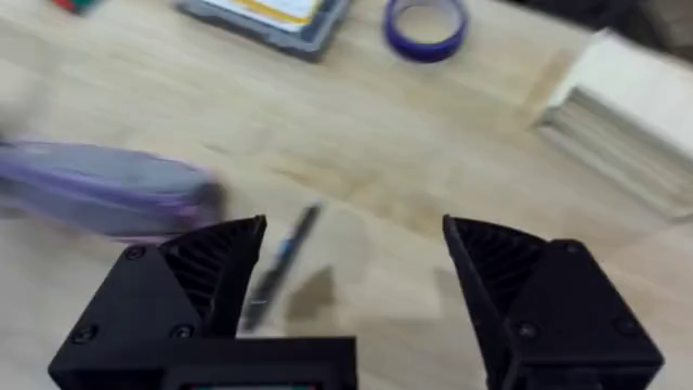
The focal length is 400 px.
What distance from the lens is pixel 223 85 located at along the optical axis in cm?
44.7

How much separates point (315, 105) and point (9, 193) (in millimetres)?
290

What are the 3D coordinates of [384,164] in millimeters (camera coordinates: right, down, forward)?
(35, -26, 419)

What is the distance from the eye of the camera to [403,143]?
1.401 feet

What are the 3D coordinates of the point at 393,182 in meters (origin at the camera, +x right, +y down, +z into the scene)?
(0.044, -0.007, 0.412)

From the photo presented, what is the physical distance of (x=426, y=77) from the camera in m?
0.455

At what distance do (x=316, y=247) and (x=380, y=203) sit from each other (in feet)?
0.258

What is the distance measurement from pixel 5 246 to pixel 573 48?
643mm

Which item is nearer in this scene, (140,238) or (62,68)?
(140,238)

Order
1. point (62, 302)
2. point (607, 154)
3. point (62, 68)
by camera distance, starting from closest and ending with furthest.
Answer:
point (62, 302) → point (607, 154) → point (62, 68)

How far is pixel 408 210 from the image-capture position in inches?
15.85

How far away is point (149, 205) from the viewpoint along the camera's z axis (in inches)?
12.27

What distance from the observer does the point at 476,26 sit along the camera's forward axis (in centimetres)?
47.9

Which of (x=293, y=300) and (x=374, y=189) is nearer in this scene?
(x=293, y=300)

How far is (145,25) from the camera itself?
473mm

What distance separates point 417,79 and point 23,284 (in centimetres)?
44.5

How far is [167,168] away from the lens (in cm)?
34.5

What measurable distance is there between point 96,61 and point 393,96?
343 mm

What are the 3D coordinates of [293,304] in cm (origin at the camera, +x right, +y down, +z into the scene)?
(-5.4, 10.8, 37.0)

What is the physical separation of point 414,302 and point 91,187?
0.951ft

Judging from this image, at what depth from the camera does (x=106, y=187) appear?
0.306 meters

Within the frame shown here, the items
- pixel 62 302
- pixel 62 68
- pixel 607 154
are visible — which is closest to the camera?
pixel 62 302

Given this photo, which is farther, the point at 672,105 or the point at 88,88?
the point at 88,88
